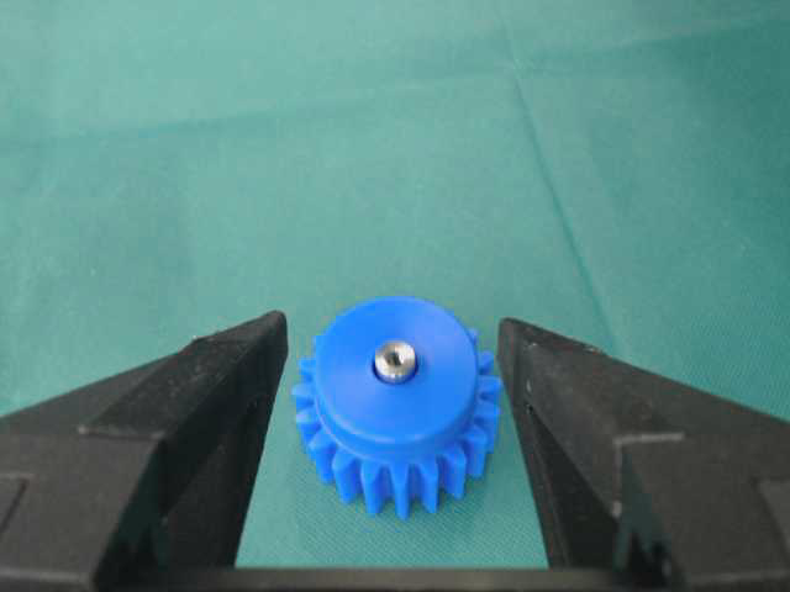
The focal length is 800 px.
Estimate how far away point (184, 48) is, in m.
0.38
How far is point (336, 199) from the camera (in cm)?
32.9
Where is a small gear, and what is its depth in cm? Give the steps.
Position in the image: (396, 395)
Endpoints: (376, 512), (415, 298)
Size in pixels = √((415 − 376)² + (512 − 298)²) = 218 px
Real size ≈ 6.8 cm
Depth = focal length × real size ÷ size in pixels = 800 × 6.8 ÷ 218 = 25.0 cm
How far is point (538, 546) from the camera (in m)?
0.25
